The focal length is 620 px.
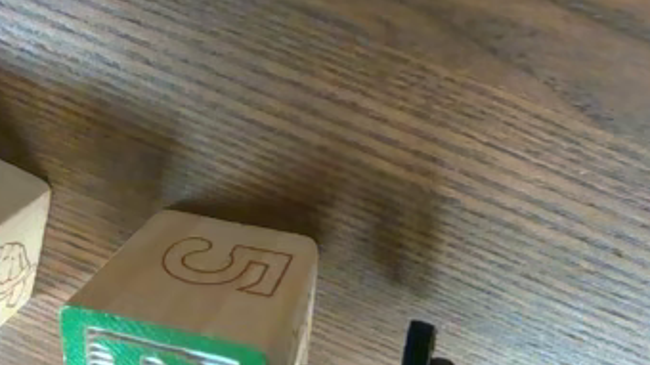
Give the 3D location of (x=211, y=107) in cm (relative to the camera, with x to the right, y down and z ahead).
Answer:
(-1.9, -1.2, 10.2)

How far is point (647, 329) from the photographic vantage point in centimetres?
10.1

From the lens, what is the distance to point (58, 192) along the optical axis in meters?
0.115

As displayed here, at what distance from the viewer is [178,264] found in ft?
0.321

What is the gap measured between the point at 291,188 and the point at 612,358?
6.2cm

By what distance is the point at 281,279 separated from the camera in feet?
0.317

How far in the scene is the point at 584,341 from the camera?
0.104 metres

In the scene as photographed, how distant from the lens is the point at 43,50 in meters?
0.104

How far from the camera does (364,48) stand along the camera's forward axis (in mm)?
92

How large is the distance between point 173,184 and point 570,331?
0.073 metres

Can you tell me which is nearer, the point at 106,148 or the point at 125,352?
the point at 125,352

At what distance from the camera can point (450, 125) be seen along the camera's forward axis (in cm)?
9.4

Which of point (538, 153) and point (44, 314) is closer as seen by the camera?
point (538, 153)

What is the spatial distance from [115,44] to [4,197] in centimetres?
3.3

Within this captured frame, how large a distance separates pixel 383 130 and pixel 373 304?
0.107 ft

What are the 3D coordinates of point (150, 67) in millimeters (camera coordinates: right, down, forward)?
(-28, -19, 101)

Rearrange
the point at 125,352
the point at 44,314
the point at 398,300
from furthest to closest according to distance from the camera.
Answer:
the point at 44,314 > the point at 398,300 > the point at 125,352

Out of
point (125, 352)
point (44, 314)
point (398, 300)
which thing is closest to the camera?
point (125, 352)

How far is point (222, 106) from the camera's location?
0.101 m

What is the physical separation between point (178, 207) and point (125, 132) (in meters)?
0.016

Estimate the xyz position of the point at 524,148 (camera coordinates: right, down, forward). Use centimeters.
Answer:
(3.0, -0.5, 9.3)
